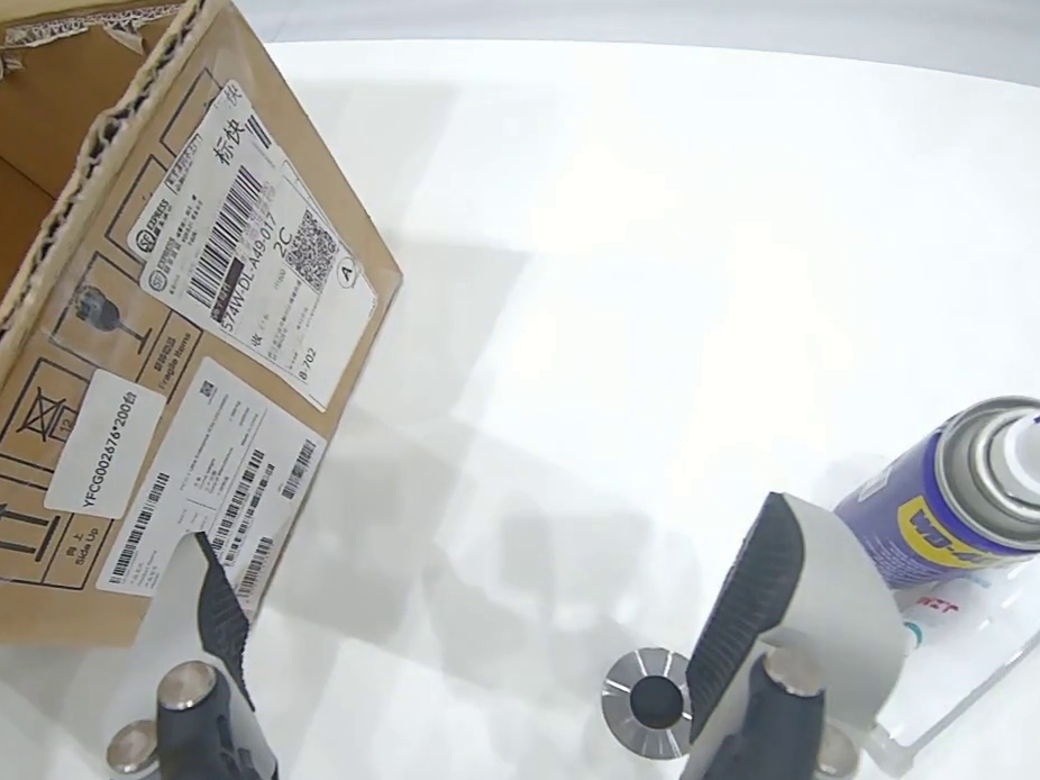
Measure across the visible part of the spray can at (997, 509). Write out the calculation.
Physical size ≈ 3.9 cm
Edge pixels: (939, 428), (1031, 555)
Size in pixels = √((1031 − 939)² + (555 − 428)²) = 157 px
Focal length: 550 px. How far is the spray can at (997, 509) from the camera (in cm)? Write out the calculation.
Depth = focal length × physical size ÷ size in pixels = 550 × 3.9 ÷ 157 = 13.7 cm
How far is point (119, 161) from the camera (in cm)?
16.4
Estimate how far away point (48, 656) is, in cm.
31.7
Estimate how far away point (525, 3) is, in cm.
127.9
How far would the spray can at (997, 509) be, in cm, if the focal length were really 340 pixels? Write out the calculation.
Depth = focal length × physical size ÷ size in pixels = 340 × 3.9 ÷ 157 = 8.4 cm
